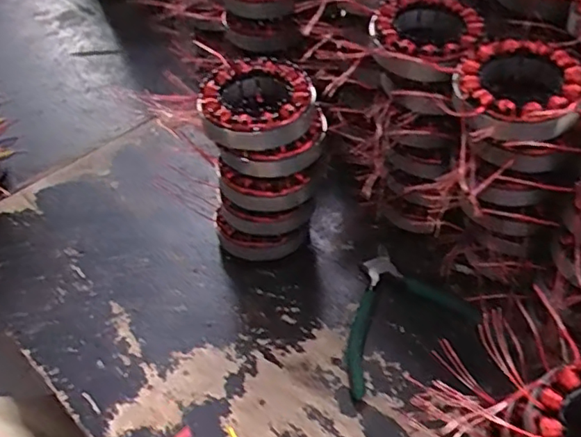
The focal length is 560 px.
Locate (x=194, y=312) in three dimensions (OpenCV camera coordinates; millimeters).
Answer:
(-83, 82, 487)

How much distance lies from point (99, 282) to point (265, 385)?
0.628 ft

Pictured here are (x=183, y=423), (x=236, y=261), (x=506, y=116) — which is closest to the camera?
(x=506, y=116)

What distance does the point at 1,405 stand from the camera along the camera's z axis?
18.70 inches

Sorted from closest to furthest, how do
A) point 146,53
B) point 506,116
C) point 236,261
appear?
point 506,116 < point 236,261 < point 146,53

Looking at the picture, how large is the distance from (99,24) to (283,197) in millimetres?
580

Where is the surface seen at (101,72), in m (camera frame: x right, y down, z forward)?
(-0.256, -0.199, 0.793)

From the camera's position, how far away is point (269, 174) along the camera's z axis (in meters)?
0.45

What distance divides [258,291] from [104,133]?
11.88 inches

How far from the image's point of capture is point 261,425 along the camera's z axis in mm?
404

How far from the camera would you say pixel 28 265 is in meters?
0.54

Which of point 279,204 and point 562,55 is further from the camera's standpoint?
point 279,204

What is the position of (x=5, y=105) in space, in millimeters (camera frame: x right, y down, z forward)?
(-307, -121, 636)

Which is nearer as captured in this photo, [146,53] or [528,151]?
[528,151]

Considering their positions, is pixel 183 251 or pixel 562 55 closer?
pixel 562 55

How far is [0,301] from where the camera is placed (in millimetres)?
511

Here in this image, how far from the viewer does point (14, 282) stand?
0.53m

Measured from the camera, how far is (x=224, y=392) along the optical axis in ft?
1.40

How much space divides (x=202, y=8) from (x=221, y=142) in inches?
8.82

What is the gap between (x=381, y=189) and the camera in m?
0.50

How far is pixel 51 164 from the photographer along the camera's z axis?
0.64 m

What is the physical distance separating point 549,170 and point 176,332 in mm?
319

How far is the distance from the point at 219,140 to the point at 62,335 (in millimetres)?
213
